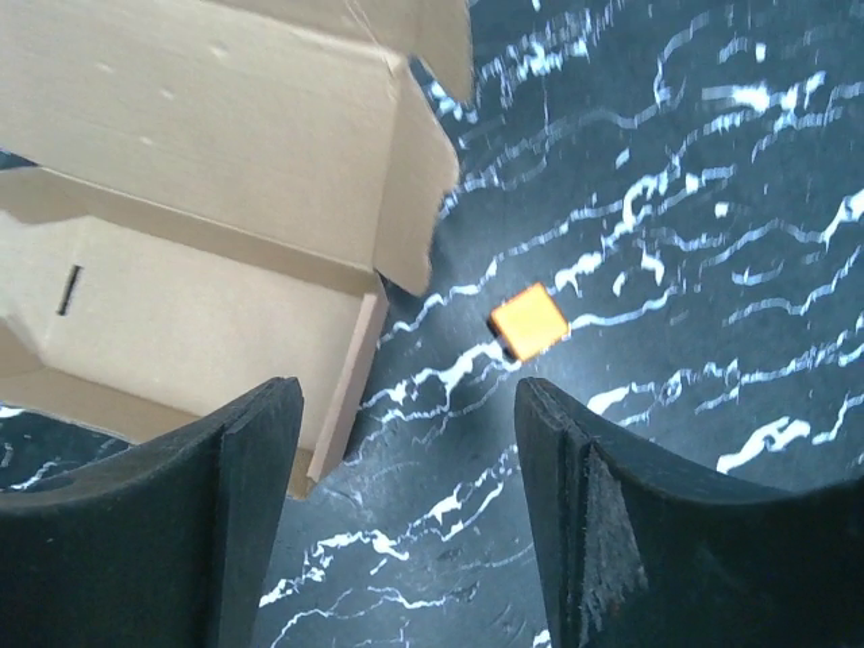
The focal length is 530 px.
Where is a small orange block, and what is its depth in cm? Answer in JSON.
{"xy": [529, 323], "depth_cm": 25.8}
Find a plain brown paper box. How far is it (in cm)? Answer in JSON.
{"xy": [245, 155], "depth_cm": 22.6}
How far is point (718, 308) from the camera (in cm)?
28.1
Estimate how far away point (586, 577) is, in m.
0.101
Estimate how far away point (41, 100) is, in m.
0.222
